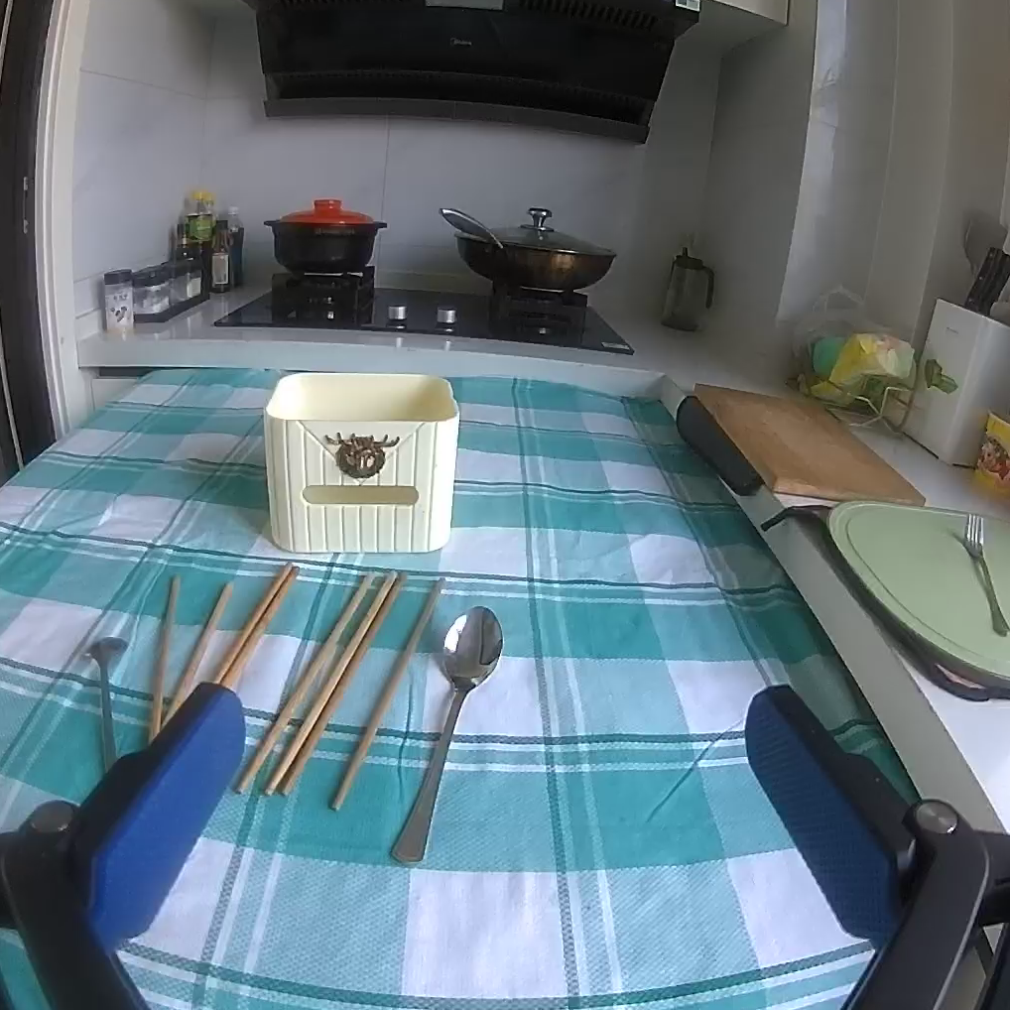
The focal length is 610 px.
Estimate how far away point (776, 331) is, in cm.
99.1
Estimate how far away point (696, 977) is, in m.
0.220
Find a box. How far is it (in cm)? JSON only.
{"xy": [361, 452], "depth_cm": 47.5}
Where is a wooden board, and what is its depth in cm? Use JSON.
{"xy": [802, 452], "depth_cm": 63.9}
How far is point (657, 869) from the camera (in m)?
0.280
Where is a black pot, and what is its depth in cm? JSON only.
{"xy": [328, 238], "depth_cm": 104.3}
